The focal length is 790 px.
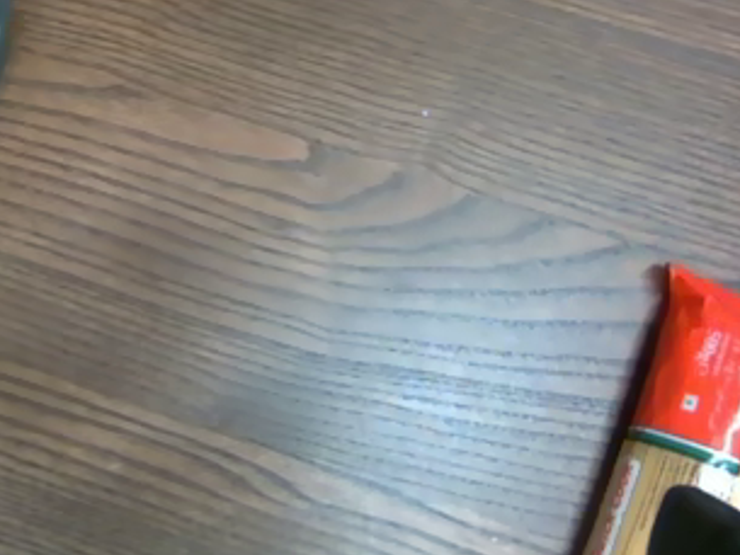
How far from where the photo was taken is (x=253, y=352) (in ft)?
1.003

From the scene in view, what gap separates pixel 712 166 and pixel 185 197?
215 mm

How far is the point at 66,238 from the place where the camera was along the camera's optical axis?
29.9 cm

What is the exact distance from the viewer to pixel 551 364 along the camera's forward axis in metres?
0.325

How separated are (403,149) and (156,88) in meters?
0.105

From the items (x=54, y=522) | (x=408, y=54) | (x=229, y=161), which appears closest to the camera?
(x=54, y=522)

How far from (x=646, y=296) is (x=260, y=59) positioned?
7.16 inches

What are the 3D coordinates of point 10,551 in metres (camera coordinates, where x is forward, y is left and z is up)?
(0.279, 0.134, -0.103)

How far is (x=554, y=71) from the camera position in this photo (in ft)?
1.132

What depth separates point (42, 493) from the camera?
0.284 metres

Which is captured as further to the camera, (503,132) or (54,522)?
(503,132)

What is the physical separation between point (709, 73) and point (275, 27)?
0.182 metres

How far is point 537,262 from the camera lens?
33.1 cm

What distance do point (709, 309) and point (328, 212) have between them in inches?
5.70

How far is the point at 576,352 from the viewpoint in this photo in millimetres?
328

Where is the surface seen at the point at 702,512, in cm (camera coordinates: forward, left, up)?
(9.0, -3.4, -2.4)

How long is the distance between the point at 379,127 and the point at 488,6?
0.073 metres

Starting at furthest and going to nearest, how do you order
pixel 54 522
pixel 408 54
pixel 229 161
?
pixel 408 54 > pixel 229 161 > pixel 54 522

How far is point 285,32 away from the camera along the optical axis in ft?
1.077

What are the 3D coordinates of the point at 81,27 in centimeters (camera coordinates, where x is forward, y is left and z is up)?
(31.3, 12.1, 10.6)

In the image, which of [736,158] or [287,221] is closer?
[287,221]

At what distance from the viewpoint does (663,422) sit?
0.305 meters

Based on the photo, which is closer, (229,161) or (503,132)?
(229,161)
